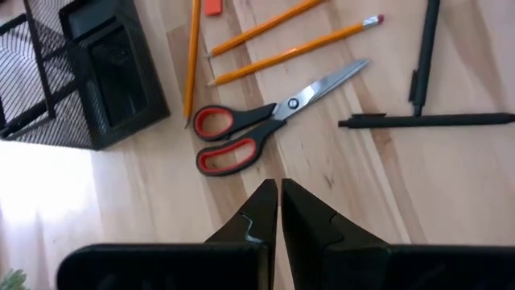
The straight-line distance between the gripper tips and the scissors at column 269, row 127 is 6 inches.
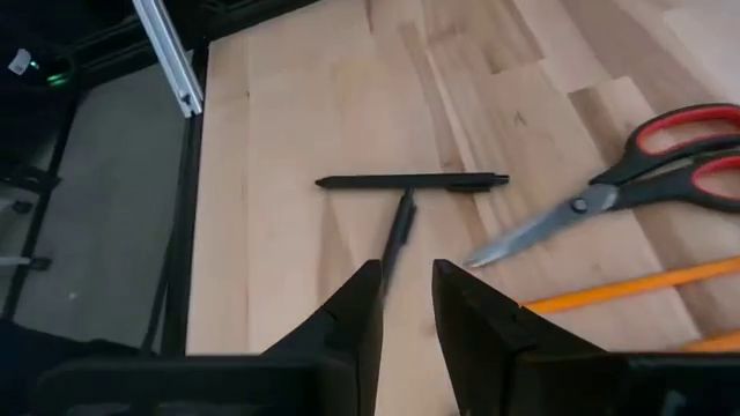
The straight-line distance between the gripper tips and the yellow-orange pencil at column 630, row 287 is 7 inches.
